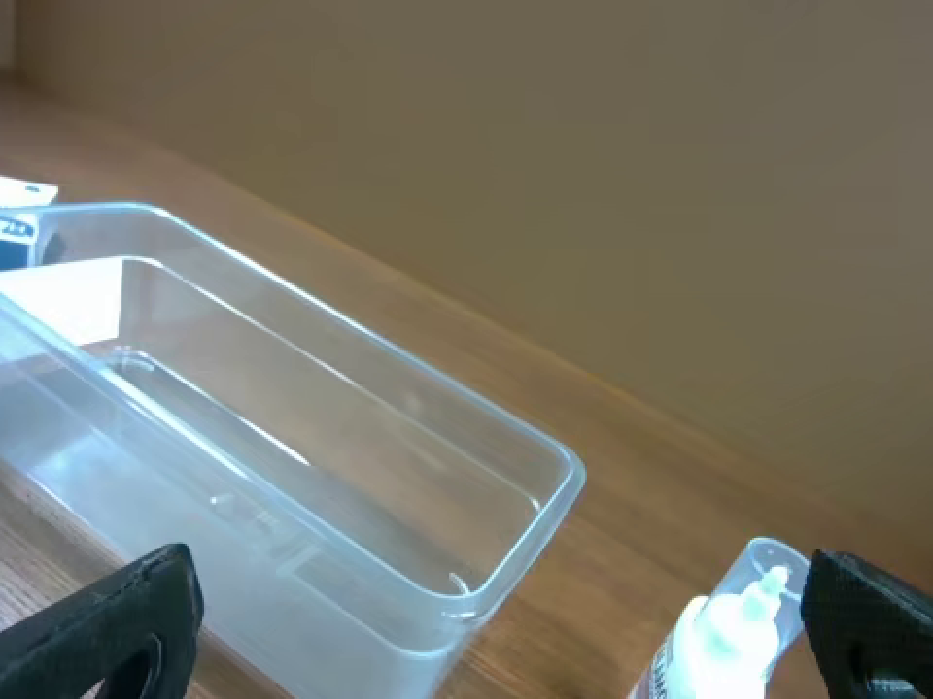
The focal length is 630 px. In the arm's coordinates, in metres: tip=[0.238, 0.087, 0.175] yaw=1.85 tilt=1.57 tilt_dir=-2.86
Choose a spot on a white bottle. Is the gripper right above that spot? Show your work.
White bottle: at (739, 624)
Going straight down, the gripper lands: below the image
Error right in the image ≈ 0.111 m
Error up in the image ≈ 0.089 m
Image right, in the arm's axes = (cos(yaw), sin(yaw)) = (cos(1.85), sin(1.85)) = (-0.276, 0.961)
Image up, in the arm's axes = (-sin(yaw), cos(yaw)) = (-0.961, -0.276)
Move = error right · image right + error up · image up = 0.111 · (-0.276, 0.961) + 0.089 · (-0.961, -0.276) = (-0.116, 0.082) m
New position = tip + move = (0.238, 0.087) + (-0.116, 0.082) = (0.122, 0.169) m
Distance to move = √((-0.116)² + 0.082²) = 0.142 m
Lined up (within 0.02 m)? 0.142 ≥ 0.02, so no
